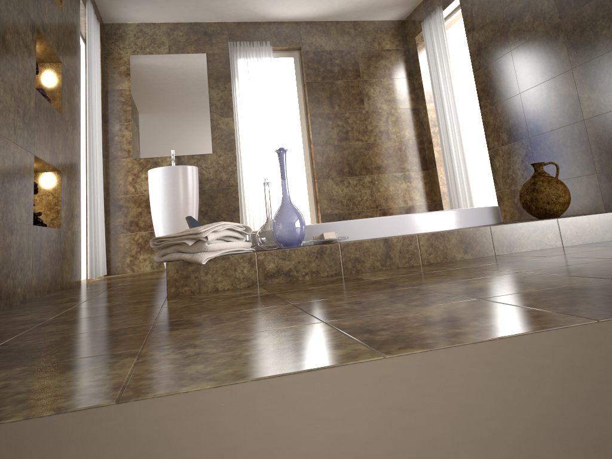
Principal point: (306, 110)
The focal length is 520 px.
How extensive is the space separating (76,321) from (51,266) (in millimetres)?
1645

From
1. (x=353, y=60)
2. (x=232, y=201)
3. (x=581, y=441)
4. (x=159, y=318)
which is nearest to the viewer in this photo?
(x=581, y=441)

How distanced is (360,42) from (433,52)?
2.95ft

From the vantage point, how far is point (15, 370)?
0.85 metres

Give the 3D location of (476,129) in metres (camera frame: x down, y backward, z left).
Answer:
(0.20, -5.48, -1.80)

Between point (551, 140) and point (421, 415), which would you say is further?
point (551, 140)

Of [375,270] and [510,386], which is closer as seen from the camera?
[510,386]

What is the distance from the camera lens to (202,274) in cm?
191

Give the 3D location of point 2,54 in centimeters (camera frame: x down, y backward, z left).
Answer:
(-25, -227, 133)

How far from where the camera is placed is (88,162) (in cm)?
395

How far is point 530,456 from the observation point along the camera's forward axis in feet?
1.20

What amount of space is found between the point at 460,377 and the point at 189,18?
521 centimetres

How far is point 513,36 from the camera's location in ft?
13.5

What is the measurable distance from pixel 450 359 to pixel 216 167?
470 centimetres

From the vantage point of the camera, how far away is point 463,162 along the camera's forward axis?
4.83m

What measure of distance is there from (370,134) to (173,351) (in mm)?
4859

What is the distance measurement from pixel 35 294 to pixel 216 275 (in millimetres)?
1232

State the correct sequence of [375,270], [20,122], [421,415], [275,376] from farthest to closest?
[20,122] > [375,270] > [275,376] > [421,415]

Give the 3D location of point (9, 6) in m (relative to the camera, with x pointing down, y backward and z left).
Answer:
(-0.48, -2.39, 1.37)

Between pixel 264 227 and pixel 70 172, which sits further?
pixel 70 172

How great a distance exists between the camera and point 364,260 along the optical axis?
205 cm

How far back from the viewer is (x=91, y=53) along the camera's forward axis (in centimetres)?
420

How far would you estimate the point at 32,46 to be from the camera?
273 centimetres
